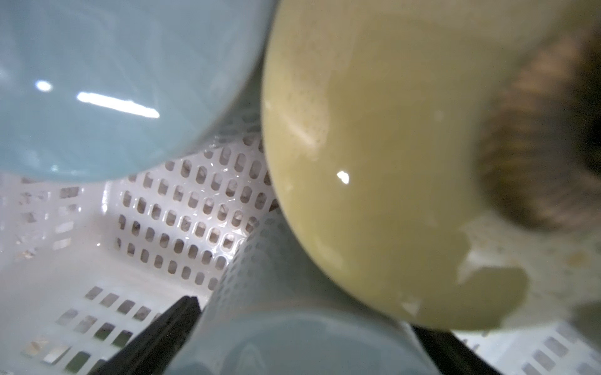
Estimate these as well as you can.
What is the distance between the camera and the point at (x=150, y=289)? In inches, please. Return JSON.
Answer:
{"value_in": 5.4}
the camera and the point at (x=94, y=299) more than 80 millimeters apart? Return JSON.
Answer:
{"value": true}
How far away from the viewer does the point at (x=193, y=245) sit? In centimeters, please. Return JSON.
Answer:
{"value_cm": 13.6}
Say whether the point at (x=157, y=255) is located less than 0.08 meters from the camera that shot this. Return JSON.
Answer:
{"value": false}
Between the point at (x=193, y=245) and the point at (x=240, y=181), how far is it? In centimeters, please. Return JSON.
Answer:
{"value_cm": 5.2}
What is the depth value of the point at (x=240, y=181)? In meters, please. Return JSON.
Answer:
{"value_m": 0.126}
